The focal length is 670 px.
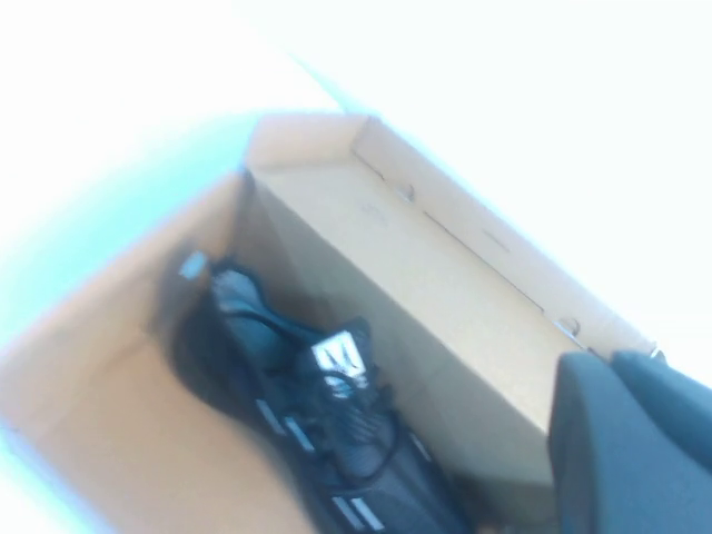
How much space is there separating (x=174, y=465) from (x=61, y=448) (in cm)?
7.4

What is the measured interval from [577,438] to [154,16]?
2.185ft

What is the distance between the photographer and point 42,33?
616mm

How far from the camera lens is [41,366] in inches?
15.72

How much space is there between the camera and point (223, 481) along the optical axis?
1.548ft

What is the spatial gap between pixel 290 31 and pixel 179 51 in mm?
111

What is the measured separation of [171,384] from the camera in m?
0.495

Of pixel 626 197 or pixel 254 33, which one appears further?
pixel 254 33

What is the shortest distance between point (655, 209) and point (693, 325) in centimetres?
11.5

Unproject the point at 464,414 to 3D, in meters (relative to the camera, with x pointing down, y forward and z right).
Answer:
(0.095, 0.457, 0.080)

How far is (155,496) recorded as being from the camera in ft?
1.480

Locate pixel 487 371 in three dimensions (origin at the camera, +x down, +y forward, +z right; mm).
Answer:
(62, 432, 91)

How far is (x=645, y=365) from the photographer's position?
11.0cm

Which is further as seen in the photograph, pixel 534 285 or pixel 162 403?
pixel 534 285

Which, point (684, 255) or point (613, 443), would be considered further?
point (684, 255)

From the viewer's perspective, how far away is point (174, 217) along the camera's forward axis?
411 mm

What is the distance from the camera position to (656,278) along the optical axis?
22.07 inches

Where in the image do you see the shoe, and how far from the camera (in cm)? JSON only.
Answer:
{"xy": [324, 435], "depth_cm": 43.4}
